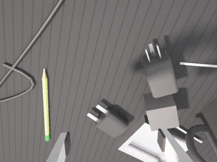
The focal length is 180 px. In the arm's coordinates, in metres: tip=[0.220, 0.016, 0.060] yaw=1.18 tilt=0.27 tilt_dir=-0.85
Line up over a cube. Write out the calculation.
Cube: at (161, 112)
Going straight down, the gripper lands at: (118, 77)
Gap right in the picture ≈ 0.055 m
Gap up in the picture ≈ -0.027 m
Picture right, in the arm's axes = (cos(yaw), sin(yaw)) = (cos(1.18), sin(1.18)) = (0.381, 0.925)
Picture up, in the arm's axes = (-sin(yaw), cos(yaw)) = (-0.925, 0.381)
Move = gap right * picture right + gap up * picture up = 0.055 * (0.381, 0.925) + (-0.027) * (-0.925, 0.381) = (0.046, 0.041) m
Target = tip + move = (0.220, 0.016) + (0.046, 0.041) = (0.266, 0.057) m
Distance to move = sqrt(0.046^2 + 0.041^2) = 0.062 m
Already lined up (within 0.02 m)? 0.062 >= 0.02, so no
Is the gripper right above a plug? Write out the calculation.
Plug: at (159, 72)
Going straight down, the gripper lands at: (118, 77)
Gap right in the picture ≈ 0.047 m
Gap up in the picture ≈ 0.029 m
Picture right, in the arm's axes = (cos(yaw), sin(yaw)) = (cos(1.18), sin(1.18)) = (0.381, 0.925)
Picture up, in the arm's axes = (-sin(yaw), cos(yaw)) = (-0.925, 0.381)
Move = gap right * picture right + gap up * picture up = 0.047 * (0.381, 0.925) + 0.029 * (-0.925, 0.381) = (-0.009, 0.055) m
Target = tip + move = (0.220, 0.016) + (-0.009, 0.055) = (0.211, 0.071) m
Distance to move = sqrt((-0.009)^2 + 0.055^2) = 0.056 m
Lined up (within 0.02 m)? 0.056 >= 0.02, so no
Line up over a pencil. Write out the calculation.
Pencil: at (46, 105)
Going straight down, the gripper lands at: (118, 77)
Gap right in the picture ≈ -0.109 m
Gap up in the picture ≈ -0.051 m
Picture right, in the arm's axes = (cos(yaw), sin(yaw)) = (cos(1.18), sin(1.18)) = (0.381, 0.925)
Picture up, in the arm's axes = (-sin(yaw), cos(yaw)) = (-0.925, 0.381)
Move = gap right * picture right + gap up * picture up = -0.109 * (0.381, 0.925) + (-0.051) * (-0.925, 0.381) = (0.006, -0.120) m
Target = tip + move = (0.220, 0.016) + (0.006, -0.120) = (0.226, -0.104) m
Distance to move = sqrt(0.006^2 + (-0.120)^2) = 0.120 m
Already lined up (within 0.02 m)? 0.120 >= 0.02, so no
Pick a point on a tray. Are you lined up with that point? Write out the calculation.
Tray: at (146, 142)
Going straight down, the gripper lands at: (118, 77)
Gap right in the picture ≈ 0.051 m
Gap up in the picture ≈ -0.125 m
Picture right, in the arm's axes = (cos(yaw), sin(yaw)) = (cos(1.18), sin(1.18)) = (0.381, 0.925)
Picture up, in the arm's axes = (-sin(yaw), cos(yaw)) = (-0.925, 0.381)
Move = gap right * picture right + gap up * picture up = 0.051 * (0.381, 0.925) + (-0.125) * (-0.925, 0.381) = (0.135, 0.000) m
Target = tip + move = (0.220, 0.016) + (0.135, 0.000) = (0.355, 0.016) m
Distance to move = sqrt(0.135^2 + 0.000^2) = 0.135 m
Lined up (within 0.02 m)? 0.135 >= 0.02, so no
